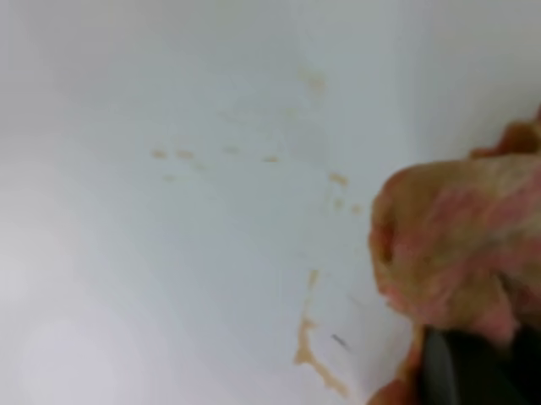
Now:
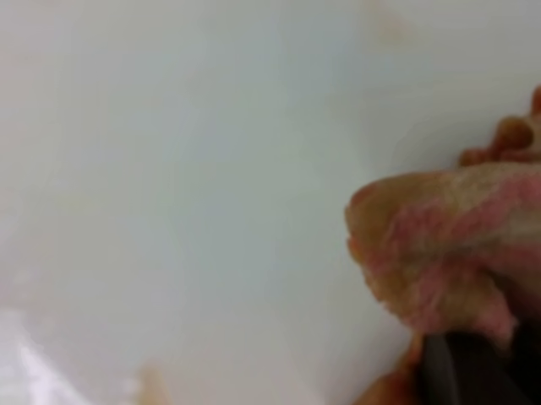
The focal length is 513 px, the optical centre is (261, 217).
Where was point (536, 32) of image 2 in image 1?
out of view
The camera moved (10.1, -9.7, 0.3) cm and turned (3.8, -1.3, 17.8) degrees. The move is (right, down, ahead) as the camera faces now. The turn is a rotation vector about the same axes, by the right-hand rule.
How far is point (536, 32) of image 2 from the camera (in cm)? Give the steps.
Same point in image 1: out of view, so can't triangulate
Depth ≈ 11.4 cm
